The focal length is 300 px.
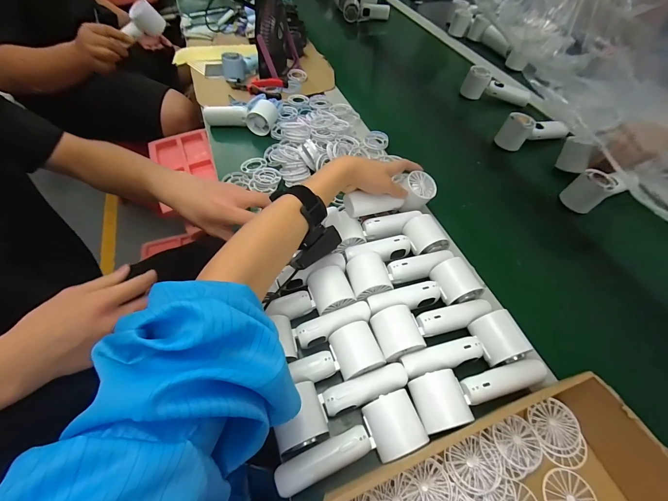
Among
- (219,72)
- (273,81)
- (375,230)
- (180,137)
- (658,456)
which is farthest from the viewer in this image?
(180,137)

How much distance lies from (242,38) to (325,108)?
0.53 meters

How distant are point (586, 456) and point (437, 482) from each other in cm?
16.9

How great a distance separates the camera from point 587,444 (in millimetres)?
322

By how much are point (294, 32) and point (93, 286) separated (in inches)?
32.91

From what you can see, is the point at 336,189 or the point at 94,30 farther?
the point at 94,30

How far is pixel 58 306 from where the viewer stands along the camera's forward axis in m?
0.33

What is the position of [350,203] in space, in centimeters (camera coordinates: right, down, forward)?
(2.4, -7.0, 44.2)

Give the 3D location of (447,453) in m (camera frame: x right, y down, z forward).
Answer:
(0.119, 0.212, 0.311)

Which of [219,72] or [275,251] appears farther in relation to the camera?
[219,72]

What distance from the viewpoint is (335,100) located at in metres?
0.73

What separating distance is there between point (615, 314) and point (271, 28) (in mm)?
907

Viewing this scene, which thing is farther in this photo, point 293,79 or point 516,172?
point 293,79

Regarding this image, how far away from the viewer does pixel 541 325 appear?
57.3 cm

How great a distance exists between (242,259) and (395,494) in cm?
27.2

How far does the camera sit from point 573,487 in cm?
30.4

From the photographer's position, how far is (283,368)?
199mm

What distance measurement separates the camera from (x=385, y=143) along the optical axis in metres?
0.63

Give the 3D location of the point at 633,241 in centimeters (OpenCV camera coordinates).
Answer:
(48.3, -1.5, 47.9)

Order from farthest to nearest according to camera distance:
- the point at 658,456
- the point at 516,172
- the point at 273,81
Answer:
1. the point at 273,81
2. the point at 516,172
3. the point at 658,456

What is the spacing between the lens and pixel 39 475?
0.13 m

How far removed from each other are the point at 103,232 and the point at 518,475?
1.90 metres

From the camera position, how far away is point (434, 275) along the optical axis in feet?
1.38
